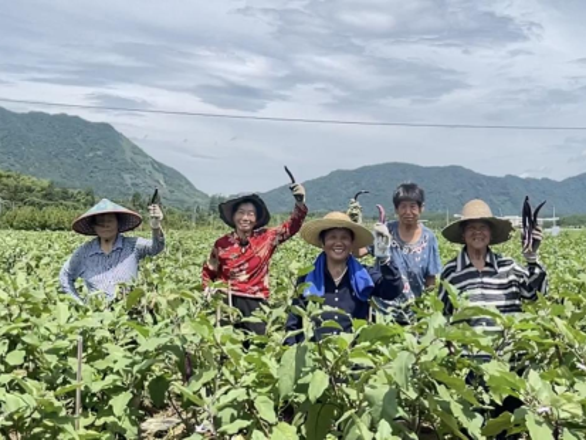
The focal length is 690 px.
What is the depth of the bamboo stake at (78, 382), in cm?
243.0
